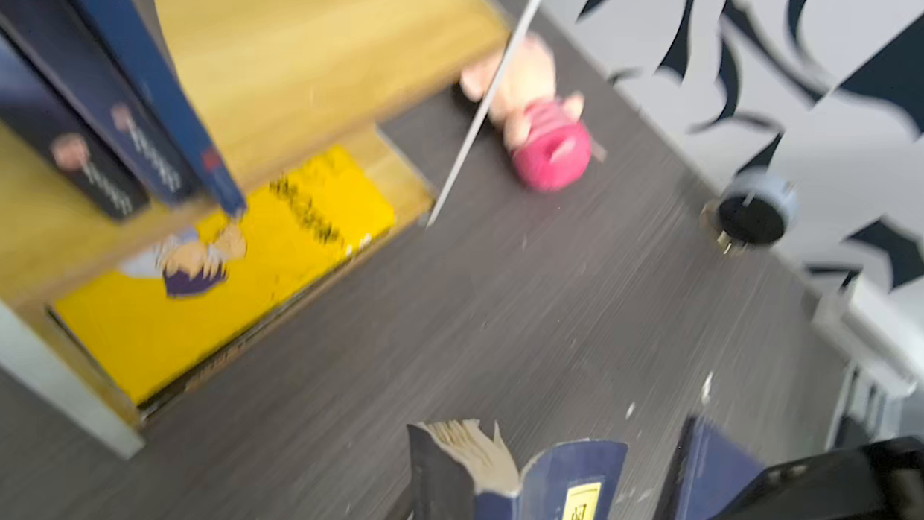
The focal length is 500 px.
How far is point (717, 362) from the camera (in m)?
0.56
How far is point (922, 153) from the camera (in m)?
0.61
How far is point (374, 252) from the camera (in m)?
0.45
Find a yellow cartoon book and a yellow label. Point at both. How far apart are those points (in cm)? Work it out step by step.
Yellow cartoon book: at (199, 290), depth ~ 31.4 cm
Yellow label: at (581, 501), depth ~ 14.2 cm
Offset in the image plane ~ 21.7 cm
Depth offset = 31.4 - 14.2 = 17.2 cm
Total distance = sqrt(offset in the image plane**2 + depth offset**2) = sqrt(21.7**2 + 17.2**2) = 27.7 cm
